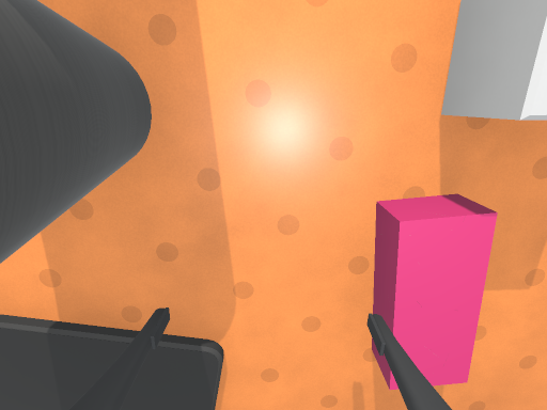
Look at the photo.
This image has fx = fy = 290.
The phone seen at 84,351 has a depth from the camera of 14.9 centimeters.
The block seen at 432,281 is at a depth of 12.3 centimeters.
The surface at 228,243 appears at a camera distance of 14.1 centimeters.
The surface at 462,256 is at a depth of 11.9 centimeters.
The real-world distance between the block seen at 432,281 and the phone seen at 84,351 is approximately 16.9 centimeters.
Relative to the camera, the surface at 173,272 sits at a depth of 14.5 centimeters.
